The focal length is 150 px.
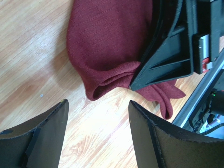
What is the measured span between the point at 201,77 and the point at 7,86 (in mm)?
417

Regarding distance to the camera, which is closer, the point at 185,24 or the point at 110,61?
the point at 185,24

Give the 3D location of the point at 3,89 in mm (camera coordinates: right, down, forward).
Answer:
(-103, 5, 135)

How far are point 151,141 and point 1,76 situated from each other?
13.9 cm

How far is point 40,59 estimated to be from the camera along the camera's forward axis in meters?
0.151

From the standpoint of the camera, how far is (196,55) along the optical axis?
18.5 cm

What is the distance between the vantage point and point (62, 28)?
0.160m

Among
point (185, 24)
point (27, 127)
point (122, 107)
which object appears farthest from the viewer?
point (122, 107)

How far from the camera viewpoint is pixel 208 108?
0.422 m

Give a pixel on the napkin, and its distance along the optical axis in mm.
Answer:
(105, 45), 197 mm

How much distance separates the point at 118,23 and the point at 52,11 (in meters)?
0.087

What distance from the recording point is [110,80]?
0.180 m

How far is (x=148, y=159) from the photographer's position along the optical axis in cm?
9.2

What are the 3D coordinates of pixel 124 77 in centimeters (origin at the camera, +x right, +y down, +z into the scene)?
(1.5, -0.8, 19.7)

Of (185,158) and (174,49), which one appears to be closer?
(185,158)

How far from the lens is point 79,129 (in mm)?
198

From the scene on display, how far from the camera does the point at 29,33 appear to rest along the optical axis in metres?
0.140

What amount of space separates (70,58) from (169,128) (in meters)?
0.124
